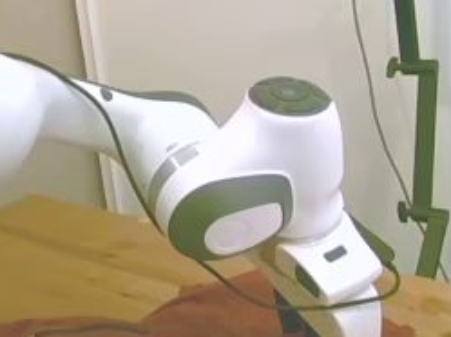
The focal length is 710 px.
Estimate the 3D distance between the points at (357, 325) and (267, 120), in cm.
20.9
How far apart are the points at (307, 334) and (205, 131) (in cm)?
26.6
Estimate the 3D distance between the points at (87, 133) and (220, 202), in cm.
13.8
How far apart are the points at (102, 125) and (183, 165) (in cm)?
8.8
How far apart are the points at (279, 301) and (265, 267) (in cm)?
5.0
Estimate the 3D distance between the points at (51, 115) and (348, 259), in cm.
29.0
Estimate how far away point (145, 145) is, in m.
0.633
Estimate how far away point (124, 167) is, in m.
0.662
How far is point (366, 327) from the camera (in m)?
0.631
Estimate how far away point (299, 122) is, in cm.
56.8
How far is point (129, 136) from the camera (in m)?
0.649
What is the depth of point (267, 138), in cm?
57.2
